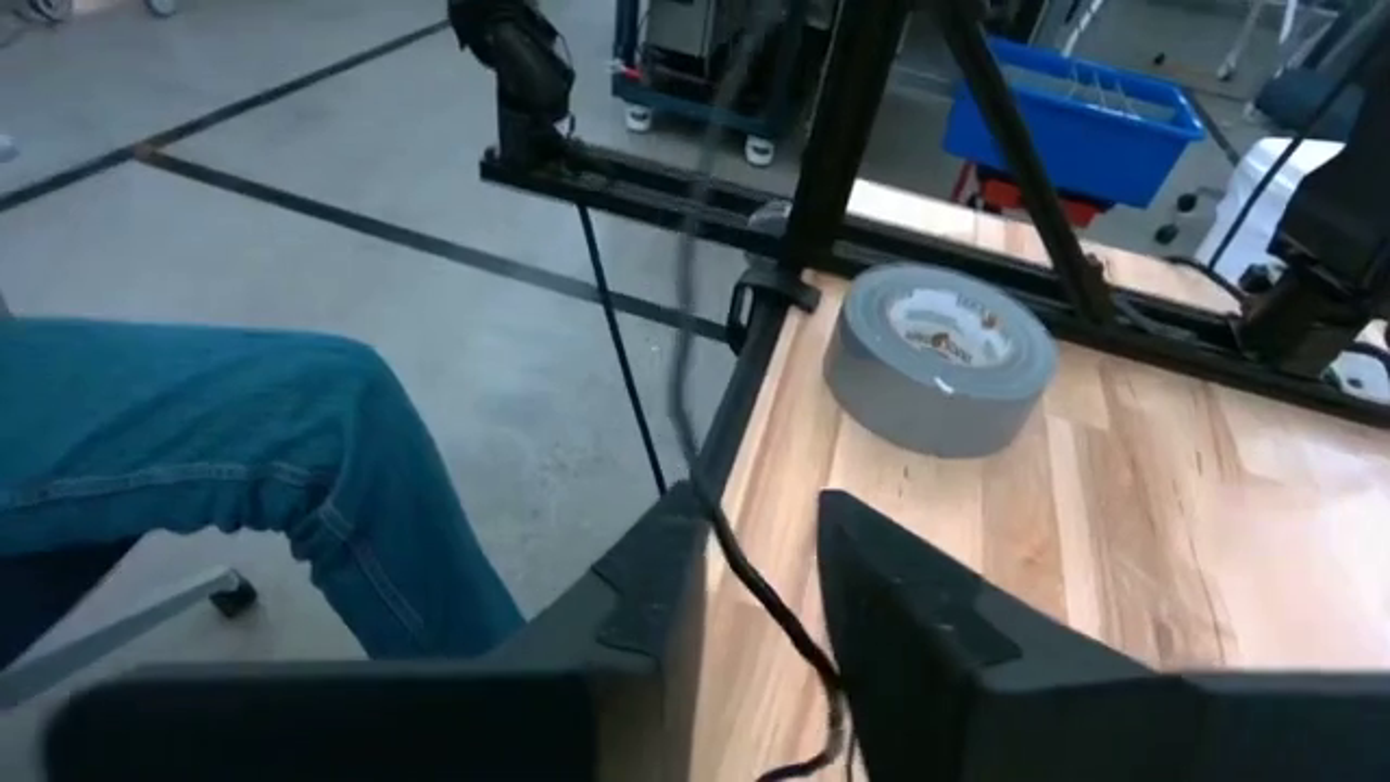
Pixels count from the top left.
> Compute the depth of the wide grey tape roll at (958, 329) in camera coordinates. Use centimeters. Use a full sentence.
Seen from the camera, the wide grey tape roll at (958, 329) lies at a depth of 47.3 centimeters.
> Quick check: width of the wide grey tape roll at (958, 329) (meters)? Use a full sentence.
To fit around the wide grey tape roll at (958, 329), the fingers should spread 0.122 meters.
